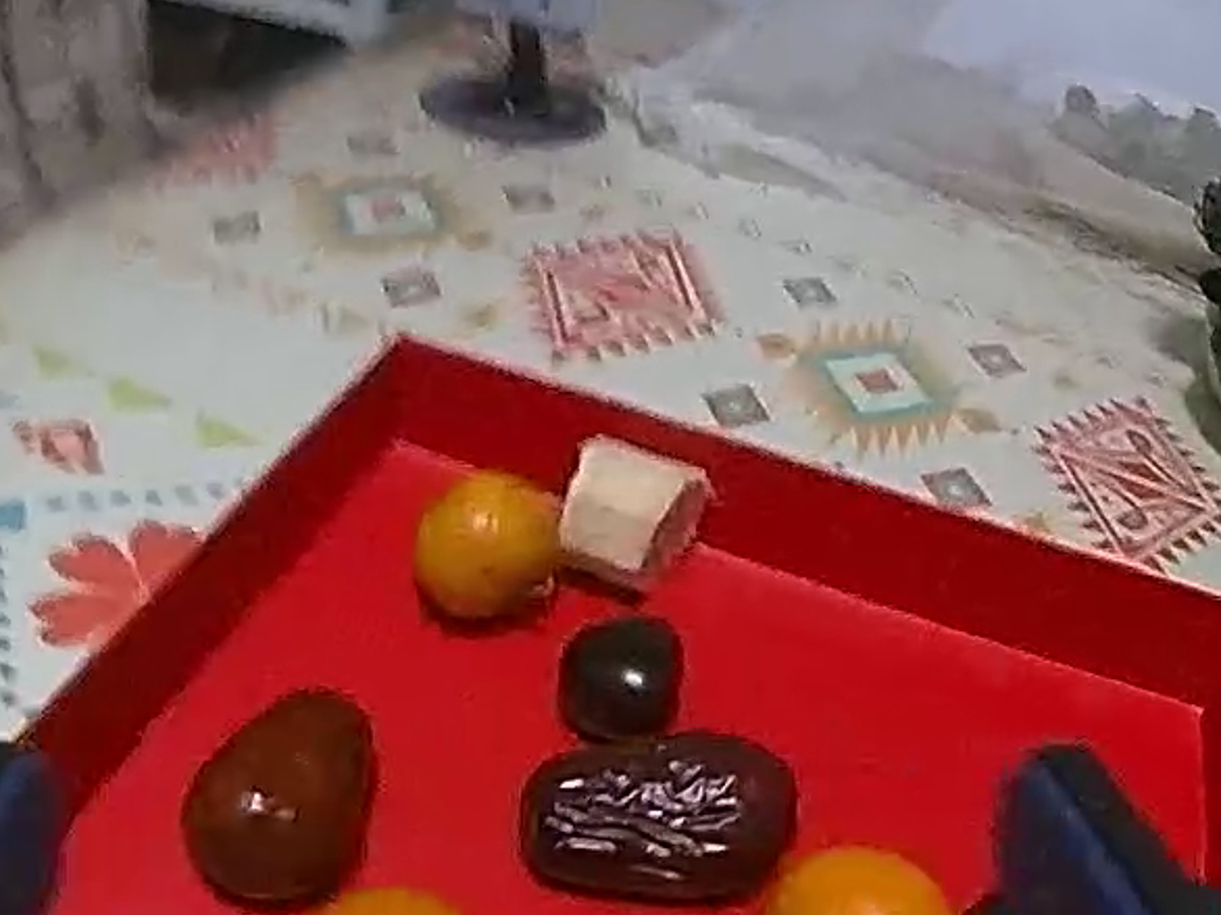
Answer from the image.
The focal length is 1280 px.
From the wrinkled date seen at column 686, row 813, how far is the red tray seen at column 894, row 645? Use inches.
3.9 inches
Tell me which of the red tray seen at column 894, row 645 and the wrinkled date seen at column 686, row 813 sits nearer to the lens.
The wrinkled date
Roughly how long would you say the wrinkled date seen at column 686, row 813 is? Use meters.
0.051 meters
